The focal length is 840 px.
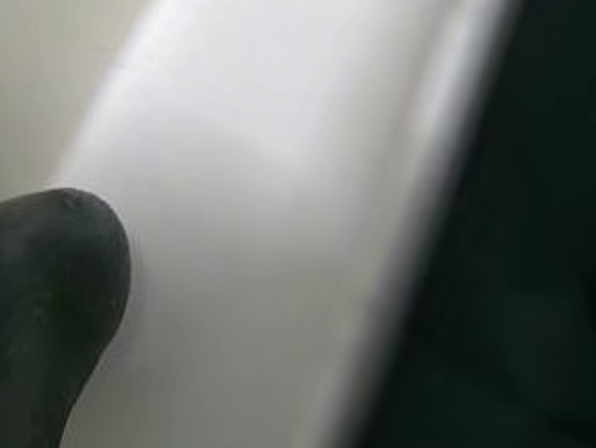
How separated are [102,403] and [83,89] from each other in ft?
0.147

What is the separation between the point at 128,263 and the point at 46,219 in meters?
0.015

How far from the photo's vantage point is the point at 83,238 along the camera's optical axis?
0.290ft

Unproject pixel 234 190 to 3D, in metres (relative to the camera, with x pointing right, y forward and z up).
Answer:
(-0.009, 0.114, 0.005)

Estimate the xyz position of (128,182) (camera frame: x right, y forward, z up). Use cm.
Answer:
(-2.3, 11.2, 0.6)

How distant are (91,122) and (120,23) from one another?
0.062 ft

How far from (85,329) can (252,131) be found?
0.043 metres

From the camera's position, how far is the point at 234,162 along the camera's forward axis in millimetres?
117

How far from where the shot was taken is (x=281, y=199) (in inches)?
4.43

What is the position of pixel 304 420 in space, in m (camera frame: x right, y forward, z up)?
(0.001, 0.087, -0.020)

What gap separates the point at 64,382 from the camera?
0.269 ft

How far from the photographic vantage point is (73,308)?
0.084 meters

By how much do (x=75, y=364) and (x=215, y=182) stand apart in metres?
0.038

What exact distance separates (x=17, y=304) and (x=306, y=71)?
2.52 inches

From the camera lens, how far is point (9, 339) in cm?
6.9

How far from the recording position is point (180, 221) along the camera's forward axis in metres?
0.110

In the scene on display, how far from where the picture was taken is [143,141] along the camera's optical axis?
11.5cm

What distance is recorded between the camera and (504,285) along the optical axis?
9.3 centimetres
